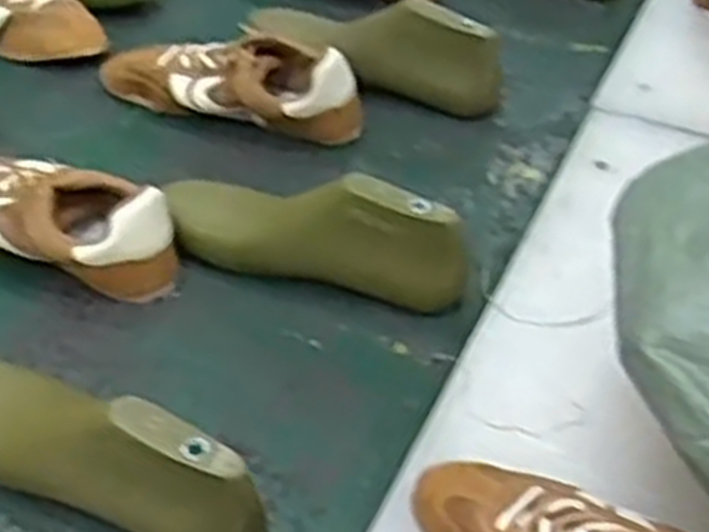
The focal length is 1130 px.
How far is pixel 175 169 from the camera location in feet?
3.559

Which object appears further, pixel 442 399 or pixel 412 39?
pixel 412 39

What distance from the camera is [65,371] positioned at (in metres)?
0.849

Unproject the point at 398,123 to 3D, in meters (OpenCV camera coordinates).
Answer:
(0.043, -0.143, 1.132)

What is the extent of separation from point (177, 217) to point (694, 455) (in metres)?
0.503

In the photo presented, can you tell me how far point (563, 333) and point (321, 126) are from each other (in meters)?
0.359

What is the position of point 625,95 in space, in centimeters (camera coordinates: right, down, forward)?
(27.1, -17.1, 113.8)

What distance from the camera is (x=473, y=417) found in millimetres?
781

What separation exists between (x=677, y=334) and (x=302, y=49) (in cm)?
61.0

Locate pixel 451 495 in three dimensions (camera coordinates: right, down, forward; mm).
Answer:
(59, 139, 685)

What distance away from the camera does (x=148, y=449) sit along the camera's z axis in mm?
696

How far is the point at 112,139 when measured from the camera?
1.091m

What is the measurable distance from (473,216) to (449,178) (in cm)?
6.2

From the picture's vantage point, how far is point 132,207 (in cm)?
89.4

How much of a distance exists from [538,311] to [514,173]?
25.0cm

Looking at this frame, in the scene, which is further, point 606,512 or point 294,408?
point 294,408

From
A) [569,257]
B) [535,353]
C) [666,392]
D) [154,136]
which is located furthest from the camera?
[154,136]

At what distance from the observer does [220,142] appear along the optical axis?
43.00 inches

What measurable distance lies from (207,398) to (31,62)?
1.704 feet

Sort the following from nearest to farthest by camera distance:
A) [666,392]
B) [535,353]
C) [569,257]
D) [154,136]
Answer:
1. [666,392]
2. [535,353]
3. [569,257]
4. [154,136]

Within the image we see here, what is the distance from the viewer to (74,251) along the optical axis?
88.5 centimetres

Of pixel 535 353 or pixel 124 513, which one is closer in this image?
pixel 124 513

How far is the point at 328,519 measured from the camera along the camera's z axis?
0.772 m
